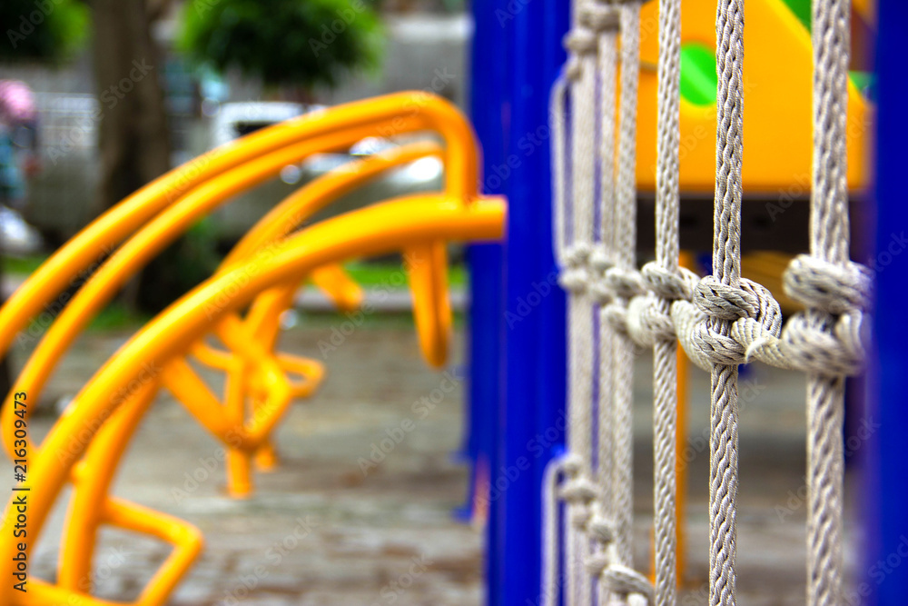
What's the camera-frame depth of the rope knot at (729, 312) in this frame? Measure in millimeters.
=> 860 mm
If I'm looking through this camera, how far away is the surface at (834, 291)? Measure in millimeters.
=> 768 mm
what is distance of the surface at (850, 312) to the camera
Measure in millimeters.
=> 771 mm
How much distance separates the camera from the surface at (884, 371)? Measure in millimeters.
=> 735 mm
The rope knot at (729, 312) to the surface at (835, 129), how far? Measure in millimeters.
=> 134 mm
